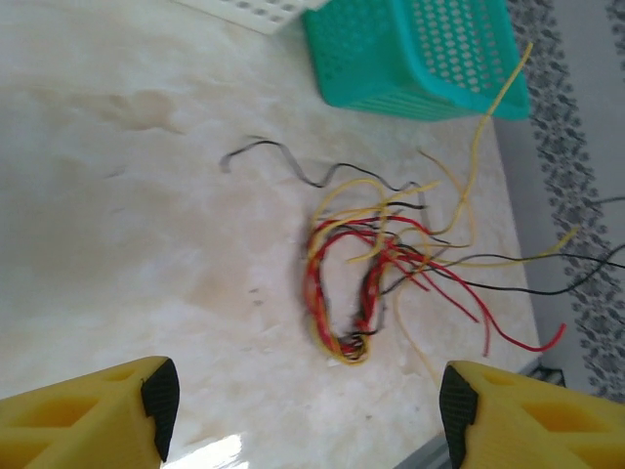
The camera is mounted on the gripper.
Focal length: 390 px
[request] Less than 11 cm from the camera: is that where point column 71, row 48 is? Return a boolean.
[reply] False
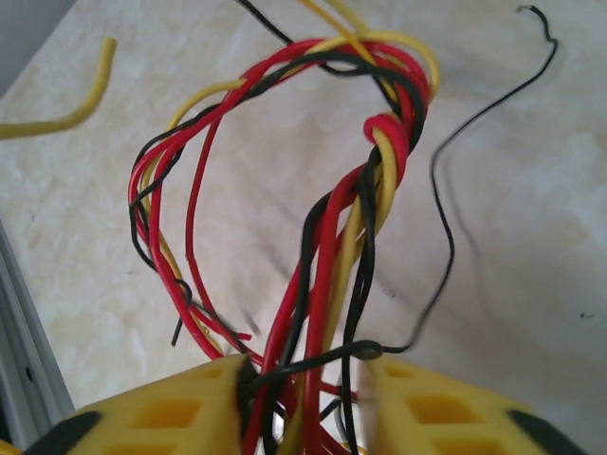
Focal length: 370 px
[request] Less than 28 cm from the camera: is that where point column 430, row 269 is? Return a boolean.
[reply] True
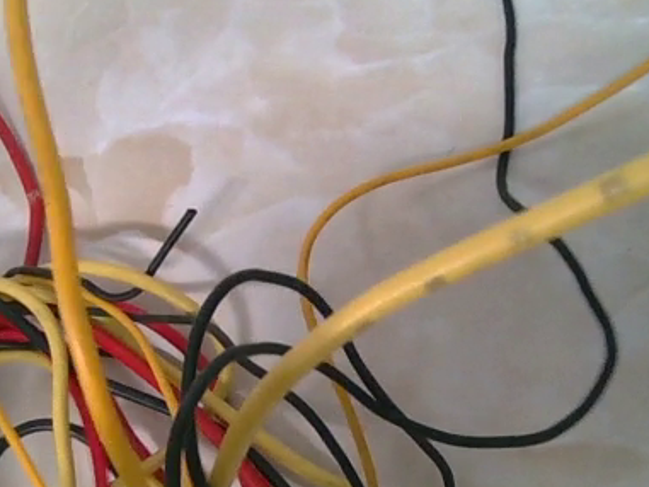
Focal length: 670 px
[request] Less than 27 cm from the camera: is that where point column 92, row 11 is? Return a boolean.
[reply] True
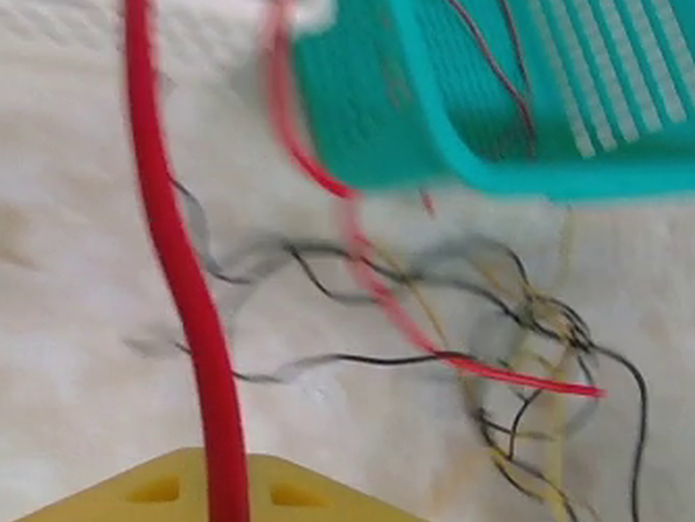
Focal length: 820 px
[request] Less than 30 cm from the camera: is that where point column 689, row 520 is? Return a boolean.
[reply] False
